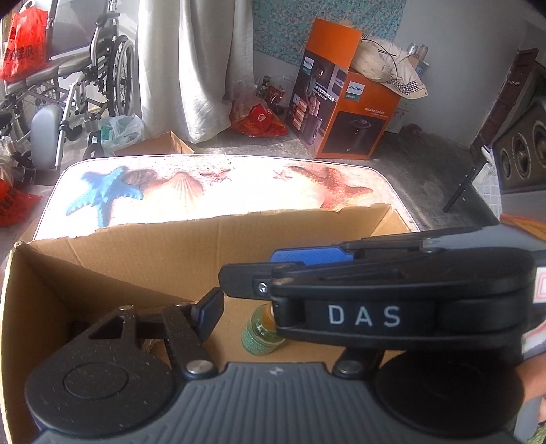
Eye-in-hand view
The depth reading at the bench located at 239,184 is 0.37 meters.
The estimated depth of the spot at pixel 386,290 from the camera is 0.06 meters.
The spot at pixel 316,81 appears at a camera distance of 1.24 meters.
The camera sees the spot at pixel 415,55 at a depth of 1.52 meters.
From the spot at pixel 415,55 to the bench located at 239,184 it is 2.20 meters.
